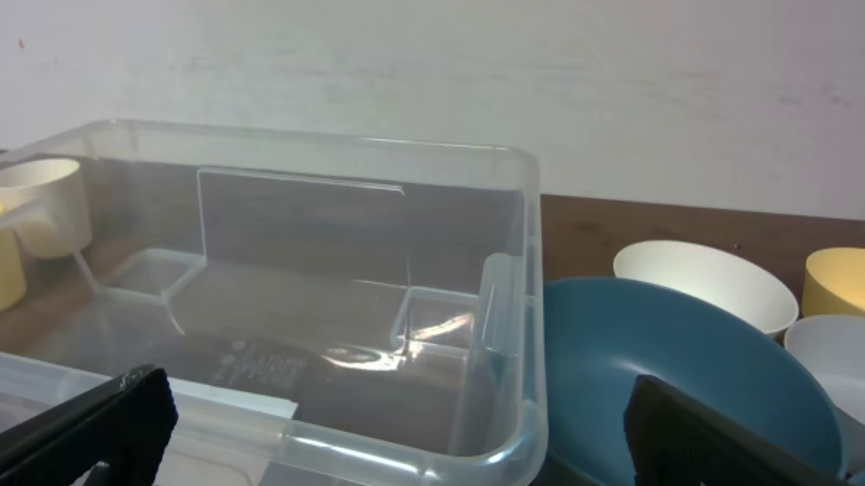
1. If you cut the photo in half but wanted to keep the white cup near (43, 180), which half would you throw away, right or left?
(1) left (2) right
2
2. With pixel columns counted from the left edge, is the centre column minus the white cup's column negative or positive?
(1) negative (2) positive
2
